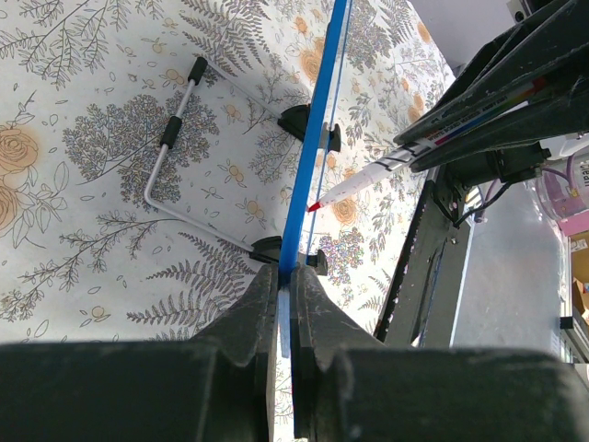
Estimate the distance between the fingertips and the marker at column 411, row 152. In mm, please.
95 millimeters

